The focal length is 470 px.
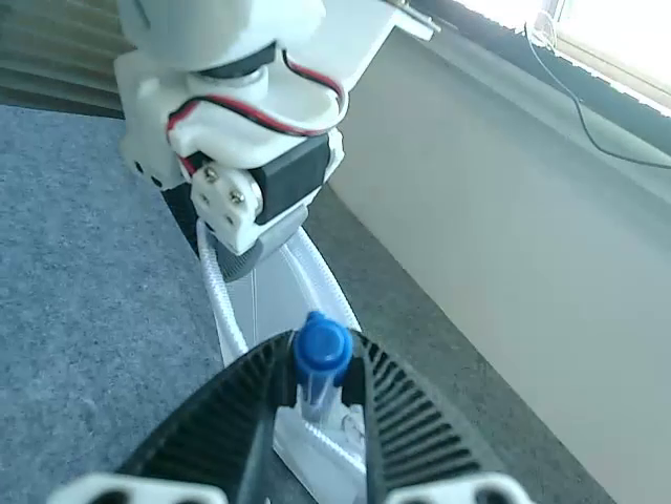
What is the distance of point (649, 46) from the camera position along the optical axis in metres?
0.80

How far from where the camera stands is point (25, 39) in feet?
1.80

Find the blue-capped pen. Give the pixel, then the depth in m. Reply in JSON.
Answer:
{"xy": [320, 358], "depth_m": 0.109}

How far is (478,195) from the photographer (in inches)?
21.23

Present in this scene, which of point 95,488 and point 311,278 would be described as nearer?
point 95,488

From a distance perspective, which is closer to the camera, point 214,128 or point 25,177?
point 214,128

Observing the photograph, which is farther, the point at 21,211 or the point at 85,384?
the point at 21,211

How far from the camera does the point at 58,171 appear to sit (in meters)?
0.48

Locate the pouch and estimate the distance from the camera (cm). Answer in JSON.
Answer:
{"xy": [263, 299], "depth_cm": 20.9}

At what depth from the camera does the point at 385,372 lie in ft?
0.36

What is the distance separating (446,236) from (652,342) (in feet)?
0.78

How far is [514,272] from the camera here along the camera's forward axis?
511mm

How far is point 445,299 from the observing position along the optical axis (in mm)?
580

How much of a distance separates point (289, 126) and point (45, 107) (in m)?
0.57

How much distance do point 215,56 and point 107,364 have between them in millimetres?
278

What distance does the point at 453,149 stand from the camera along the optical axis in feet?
1.84

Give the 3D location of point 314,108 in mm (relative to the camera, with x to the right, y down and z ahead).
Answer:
(-10, -45, 147)

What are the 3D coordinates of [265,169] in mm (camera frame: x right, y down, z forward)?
(-24, -25, 140)

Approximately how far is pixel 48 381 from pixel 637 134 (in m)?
0.47
